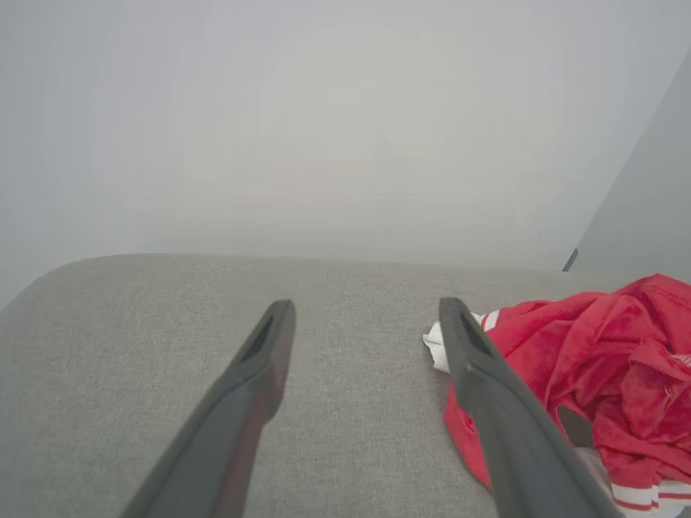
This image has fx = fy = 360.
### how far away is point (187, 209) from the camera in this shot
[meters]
0.617 m.

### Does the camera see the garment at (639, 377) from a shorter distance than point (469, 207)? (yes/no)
Yes.

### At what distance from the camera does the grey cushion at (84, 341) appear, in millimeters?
338 mm.

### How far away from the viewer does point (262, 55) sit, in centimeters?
48.2 cm.

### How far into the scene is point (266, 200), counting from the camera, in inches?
24.4 in.

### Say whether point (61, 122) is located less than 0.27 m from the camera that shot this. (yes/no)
No.

